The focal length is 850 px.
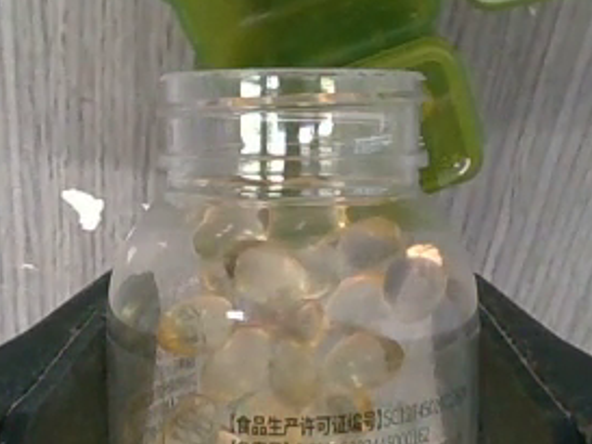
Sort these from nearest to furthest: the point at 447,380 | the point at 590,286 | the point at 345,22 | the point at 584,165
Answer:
1. the point at 447,380
2. the point at 345,22
3. the point at 584,165
4. the point at 590,286

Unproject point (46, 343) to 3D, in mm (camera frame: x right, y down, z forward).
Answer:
(-31, 15, 106)

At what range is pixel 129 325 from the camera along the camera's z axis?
10.9 centimetres

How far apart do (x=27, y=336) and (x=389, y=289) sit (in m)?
0.046

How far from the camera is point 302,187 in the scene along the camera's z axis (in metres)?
0.105

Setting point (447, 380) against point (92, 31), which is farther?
point (92, 31)

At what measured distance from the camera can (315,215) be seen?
10.5cm

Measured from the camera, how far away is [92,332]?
112mm

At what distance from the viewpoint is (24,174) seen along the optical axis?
166 mm

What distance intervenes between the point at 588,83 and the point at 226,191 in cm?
9.4

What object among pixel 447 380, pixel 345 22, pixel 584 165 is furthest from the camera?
pixel 584 165

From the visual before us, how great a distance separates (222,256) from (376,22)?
0.053 metres

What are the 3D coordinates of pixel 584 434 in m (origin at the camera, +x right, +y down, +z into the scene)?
(0.026, 0.019, 0.076)

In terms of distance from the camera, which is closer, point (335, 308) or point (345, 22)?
point (335, 308)

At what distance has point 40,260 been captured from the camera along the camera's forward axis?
180 millimetres

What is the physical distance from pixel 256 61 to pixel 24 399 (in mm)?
71

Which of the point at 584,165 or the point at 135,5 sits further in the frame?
the point at 584,165

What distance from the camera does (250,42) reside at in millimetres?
142

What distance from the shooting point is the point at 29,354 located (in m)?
0.102

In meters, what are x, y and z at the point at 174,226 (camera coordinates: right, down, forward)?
(-0.015, 0.000, 0.109)

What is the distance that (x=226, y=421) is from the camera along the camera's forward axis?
10.0 cm

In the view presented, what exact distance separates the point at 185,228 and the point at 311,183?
0.017 meters
